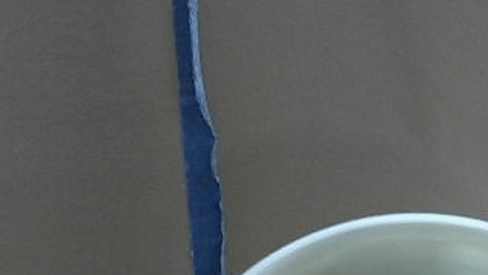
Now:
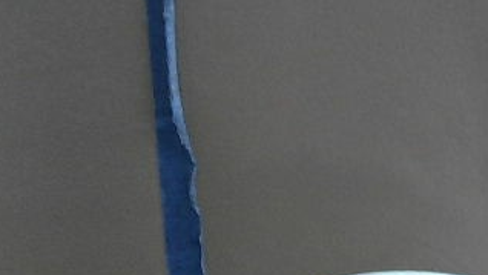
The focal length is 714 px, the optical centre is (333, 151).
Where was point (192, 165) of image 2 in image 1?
[213, 138]
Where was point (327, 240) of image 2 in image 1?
[335, 204]
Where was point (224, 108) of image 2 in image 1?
[242, 87]
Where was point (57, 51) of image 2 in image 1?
[90, 37]
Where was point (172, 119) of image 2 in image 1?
[195, 97]
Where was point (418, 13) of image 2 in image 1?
[414, 2]
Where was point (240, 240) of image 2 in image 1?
[256, 205]
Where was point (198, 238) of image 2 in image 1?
[218, 205]
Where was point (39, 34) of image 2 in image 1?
[73, 22]
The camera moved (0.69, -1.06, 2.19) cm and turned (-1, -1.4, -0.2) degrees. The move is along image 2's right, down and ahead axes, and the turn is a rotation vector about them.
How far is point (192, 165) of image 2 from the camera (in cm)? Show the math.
Match in image 1: (213, 138)
Lens distortion: small
Without the rotation = (213, 138) rotated by (1, 1.4, 0.2) degrees = (231, 125)
Parallax in y = 125 - 165 = -40 px
Pixels from centre = 125 - 151 = -26 px
Depth = (focal length * move down - pixels from centre * move ahead) / parallax = (714 * (-1.06) - (-26) * 2.19) / (-40) = (-756.84 - (-56.94)) / (-40) = -699.9 / (-40) = 17.5 cm
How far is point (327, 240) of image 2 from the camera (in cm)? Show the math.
Match in image 1: (335, 204)
Lens distortion: small
Without the rotation = (335, 204) rotated by (1, 1.4, 0.2) degrees = (352, 192)
Parallax in y = 192 - 240 = -48 px
Pixels from centre = 192 - 151 = 41 px
Depth = (focal length * move down - pixels from centre * move ahead) / parallax = (714 * (-1.06) - 41 * 2.19) / (-48) = (-756.84 - 89.79) / (-48) = -846.63 / (-48) = 17.6 cm
